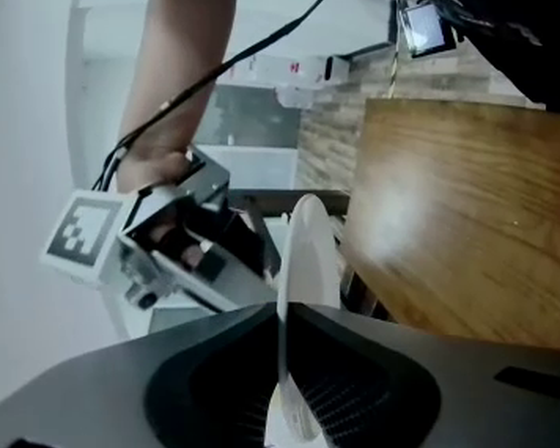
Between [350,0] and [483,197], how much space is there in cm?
143.1

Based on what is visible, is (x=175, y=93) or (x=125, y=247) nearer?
(x=125, y=247)

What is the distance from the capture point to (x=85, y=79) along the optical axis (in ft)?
7.487

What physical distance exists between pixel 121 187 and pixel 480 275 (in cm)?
63.0

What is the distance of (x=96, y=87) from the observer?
2383 millimetres

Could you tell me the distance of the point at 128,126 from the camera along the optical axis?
19.8cm

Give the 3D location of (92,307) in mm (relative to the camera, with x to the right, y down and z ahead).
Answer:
(-1525, 734, 1653)

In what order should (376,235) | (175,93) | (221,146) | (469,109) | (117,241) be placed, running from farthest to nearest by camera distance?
1. (221,146)
2. (376,235)
3. (469,109)
4. (175,93)
5. (117,241)

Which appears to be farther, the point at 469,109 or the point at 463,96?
the point at 463,96

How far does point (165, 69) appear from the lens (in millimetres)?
183

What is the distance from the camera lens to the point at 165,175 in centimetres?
19.9

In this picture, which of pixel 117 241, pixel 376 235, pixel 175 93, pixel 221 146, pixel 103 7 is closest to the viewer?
pixel 117 241

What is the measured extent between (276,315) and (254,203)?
5.041ft

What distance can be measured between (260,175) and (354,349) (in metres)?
3.712

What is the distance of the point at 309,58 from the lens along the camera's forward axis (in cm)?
195.2

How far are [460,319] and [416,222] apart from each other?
26.9cm

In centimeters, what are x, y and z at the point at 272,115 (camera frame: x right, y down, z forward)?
(-11.0, -161.1, 329.1)

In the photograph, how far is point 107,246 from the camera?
0.143m

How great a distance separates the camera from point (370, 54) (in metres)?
1.478

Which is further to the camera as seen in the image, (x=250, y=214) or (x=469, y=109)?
(x=250, y=214)

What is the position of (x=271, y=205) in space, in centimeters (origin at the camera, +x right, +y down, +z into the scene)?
(-6.1, -13.0, 164.8)

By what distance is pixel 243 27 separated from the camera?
1.342 metres

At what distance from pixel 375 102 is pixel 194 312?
4.056 meters
